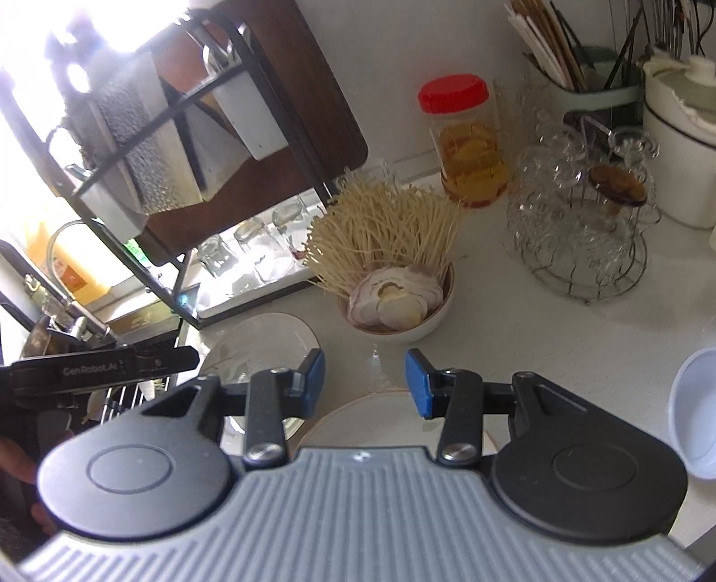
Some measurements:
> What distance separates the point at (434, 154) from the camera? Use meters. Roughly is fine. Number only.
0.50
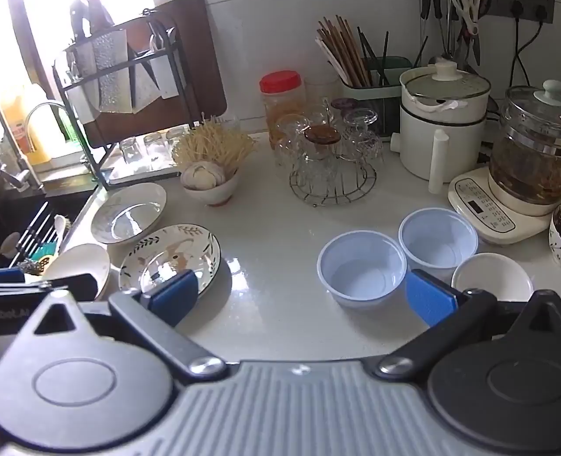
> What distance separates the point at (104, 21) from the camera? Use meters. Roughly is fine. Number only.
0.48
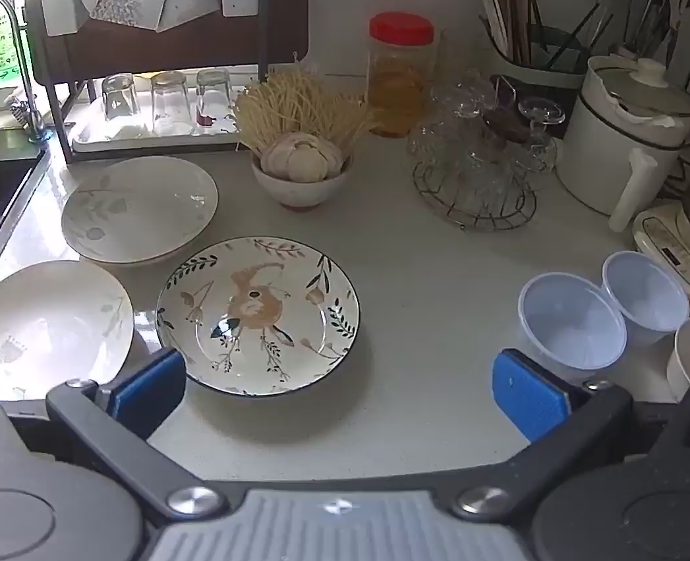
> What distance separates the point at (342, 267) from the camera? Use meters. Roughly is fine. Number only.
0.53
